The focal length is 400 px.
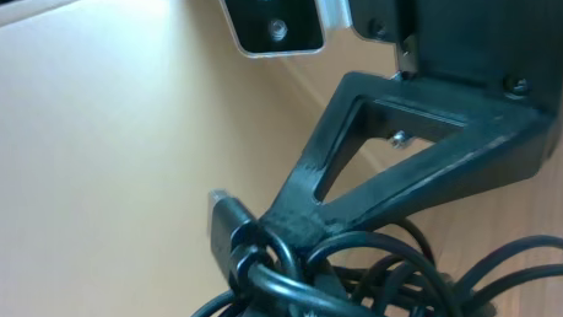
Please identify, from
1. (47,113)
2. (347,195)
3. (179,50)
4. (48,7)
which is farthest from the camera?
(179,50)

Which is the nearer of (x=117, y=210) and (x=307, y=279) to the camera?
(x=307, y=279)

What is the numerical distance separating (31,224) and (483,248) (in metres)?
0.648

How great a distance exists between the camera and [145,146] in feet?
2.342

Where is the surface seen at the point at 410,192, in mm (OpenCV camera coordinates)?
(32, 8, 97)

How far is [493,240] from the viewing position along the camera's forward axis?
1.857ft

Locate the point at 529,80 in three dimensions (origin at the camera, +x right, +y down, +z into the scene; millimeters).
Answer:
(67, -21, 102)

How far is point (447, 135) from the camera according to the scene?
0.381 feet

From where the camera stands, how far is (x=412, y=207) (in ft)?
0.325

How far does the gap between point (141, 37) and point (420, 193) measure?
802mm

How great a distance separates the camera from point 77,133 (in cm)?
66.4

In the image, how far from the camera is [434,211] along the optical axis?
2.441 feet

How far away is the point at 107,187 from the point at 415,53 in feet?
2.041

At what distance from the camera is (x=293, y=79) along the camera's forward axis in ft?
3.167

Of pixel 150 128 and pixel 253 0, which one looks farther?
pixel 150 128

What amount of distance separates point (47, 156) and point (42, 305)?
0.213 m

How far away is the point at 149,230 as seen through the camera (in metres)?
0.664

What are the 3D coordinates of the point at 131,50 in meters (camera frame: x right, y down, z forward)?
(-0.287, -0.208, 0.772)

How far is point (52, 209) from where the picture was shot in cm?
60.4

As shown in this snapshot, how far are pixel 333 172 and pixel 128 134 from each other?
65.6cm

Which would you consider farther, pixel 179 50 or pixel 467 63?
pixel 179 50

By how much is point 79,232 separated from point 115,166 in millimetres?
119

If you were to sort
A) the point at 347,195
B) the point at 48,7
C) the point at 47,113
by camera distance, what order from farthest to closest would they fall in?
the point at 48,7, the point at 47,113, the point at 347,195
